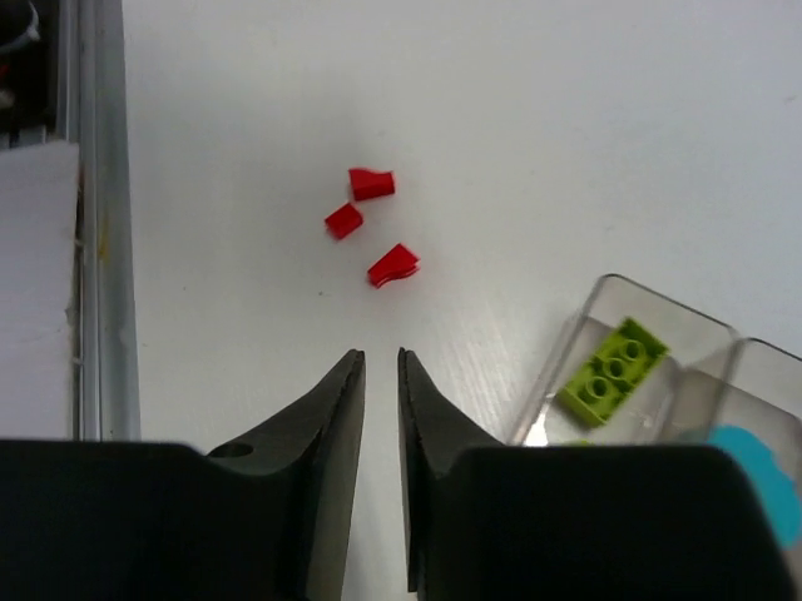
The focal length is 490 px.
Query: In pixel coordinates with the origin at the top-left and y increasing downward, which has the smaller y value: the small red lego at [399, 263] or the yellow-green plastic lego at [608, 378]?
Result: the small red lego
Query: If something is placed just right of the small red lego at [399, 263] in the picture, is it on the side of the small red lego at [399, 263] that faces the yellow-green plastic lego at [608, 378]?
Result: yes
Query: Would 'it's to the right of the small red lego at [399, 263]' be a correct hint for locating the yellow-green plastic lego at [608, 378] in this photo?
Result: yes
